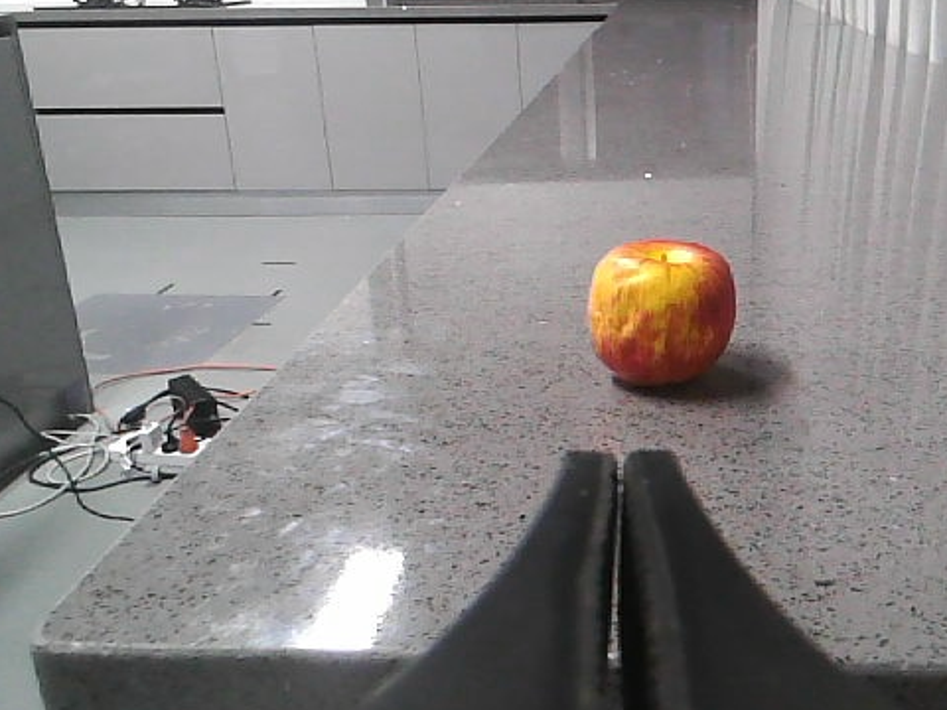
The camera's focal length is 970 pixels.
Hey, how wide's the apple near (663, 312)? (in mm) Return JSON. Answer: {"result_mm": 69}
